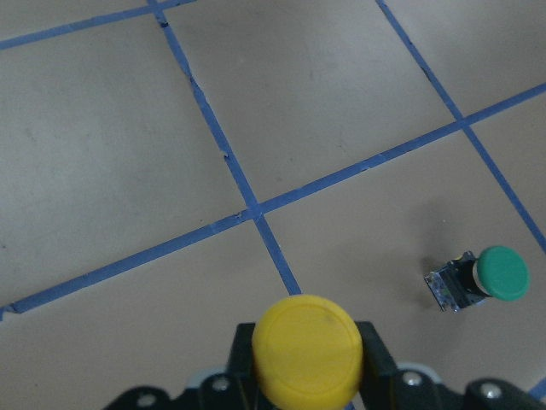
The distance from the camera to the point at 21,193 is 32.4 centimetres.
In this image, the depth of the point at 55,128 is roughly 34.6 centimetres.
A straight line from the point at 270,192 to the point at 55,128 would be 19.6 centimetres long.
